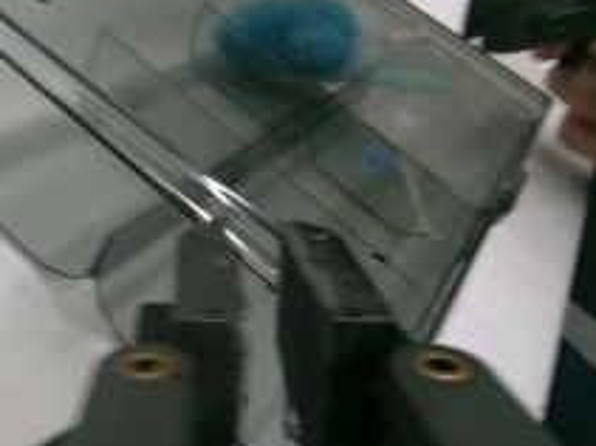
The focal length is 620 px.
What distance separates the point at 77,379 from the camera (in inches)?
4.97

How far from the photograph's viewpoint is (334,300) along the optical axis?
0.083 m

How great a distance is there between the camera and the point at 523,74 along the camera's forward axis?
0.468 meters

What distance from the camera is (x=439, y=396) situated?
0.069 m

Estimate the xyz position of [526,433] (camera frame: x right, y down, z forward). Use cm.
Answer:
(2.2, 2.1, 6.4)

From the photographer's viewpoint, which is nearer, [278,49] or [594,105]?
[278,49]

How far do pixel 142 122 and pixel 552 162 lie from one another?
30.3 cm

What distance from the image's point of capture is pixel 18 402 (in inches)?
4.56

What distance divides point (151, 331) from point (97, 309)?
0.068 metres

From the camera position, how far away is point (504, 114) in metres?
0.248

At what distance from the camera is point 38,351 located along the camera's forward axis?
12.6 cm

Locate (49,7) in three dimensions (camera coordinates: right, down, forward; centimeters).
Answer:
(-6.2, -5.5, 14.9)

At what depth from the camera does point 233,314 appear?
79mm

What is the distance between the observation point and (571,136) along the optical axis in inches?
13.36

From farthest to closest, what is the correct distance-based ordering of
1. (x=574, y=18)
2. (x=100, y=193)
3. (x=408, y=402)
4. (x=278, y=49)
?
(x=574, y=18) > (x=278, y=49) > (x=100, y=193) > (x=408, y=402)

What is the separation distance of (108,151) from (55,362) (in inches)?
1.91

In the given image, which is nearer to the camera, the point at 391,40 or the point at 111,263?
the point at 111,263

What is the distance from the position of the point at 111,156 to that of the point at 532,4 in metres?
0.205

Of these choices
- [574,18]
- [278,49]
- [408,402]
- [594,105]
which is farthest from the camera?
[594,105]

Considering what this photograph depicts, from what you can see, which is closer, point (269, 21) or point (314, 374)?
point (314, 374)

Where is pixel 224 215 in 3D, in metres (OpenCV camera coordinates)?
(-0.013, -0.001, 0.103)

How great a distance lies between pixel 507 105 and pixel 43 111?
0.184m
